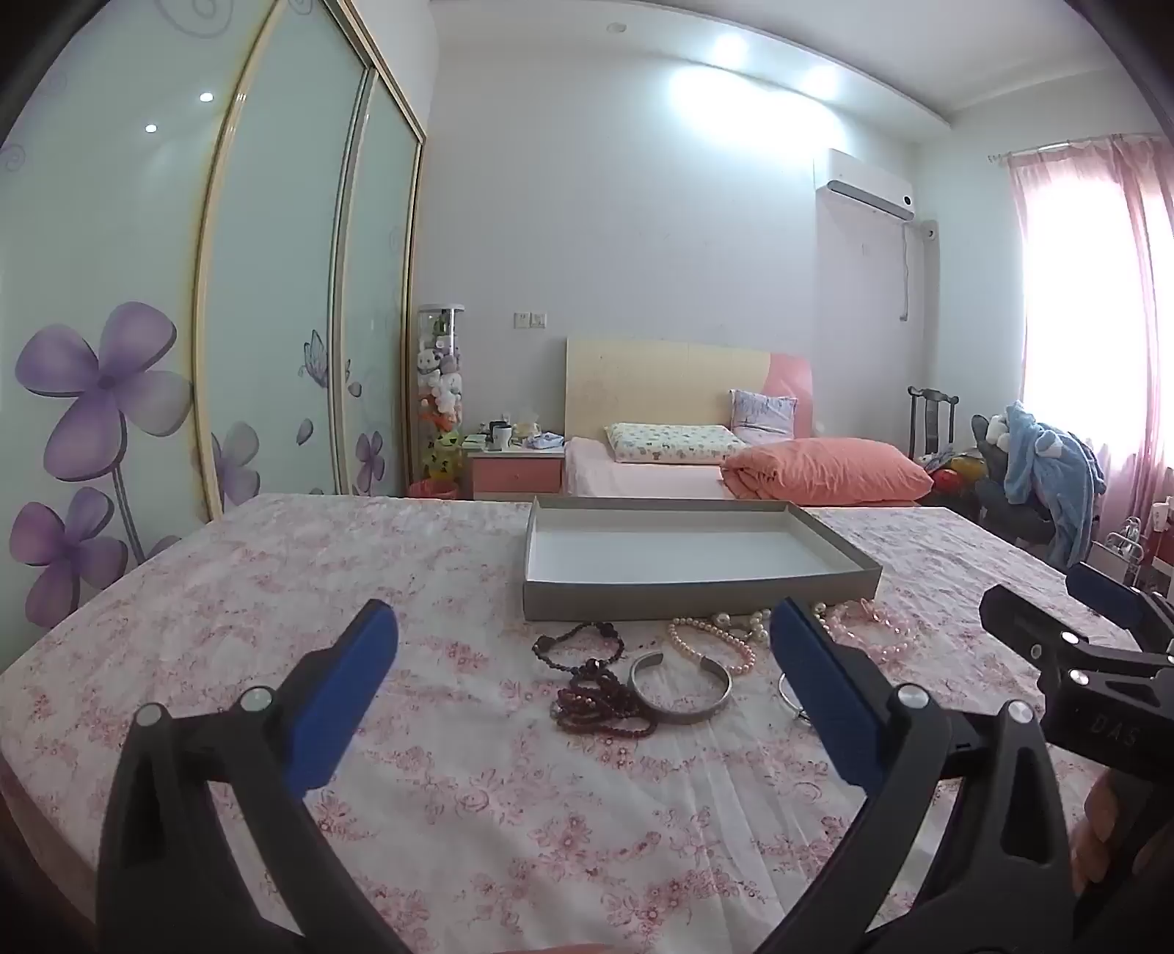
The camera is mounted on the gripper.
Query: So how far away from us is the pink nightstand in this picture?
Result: 2165 millimetres
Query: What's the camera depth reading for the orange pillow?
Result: 1320 millimetres
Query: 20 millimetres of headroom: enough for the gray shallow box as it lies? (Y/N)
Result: N
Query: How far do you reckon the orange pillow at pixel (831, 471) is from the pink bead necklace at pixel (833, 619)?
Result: 1173 millimetres
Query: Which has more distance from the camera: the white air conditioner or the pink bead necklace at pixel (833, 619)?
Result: the white air conditioner
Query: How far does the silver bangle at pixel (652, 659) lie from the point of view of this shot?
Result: 285 millimetres
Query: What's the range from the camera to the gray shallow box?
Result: 442 millimetres
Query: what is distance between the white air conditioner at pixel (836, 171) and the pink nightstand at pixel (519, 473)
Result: 2725 millimetres
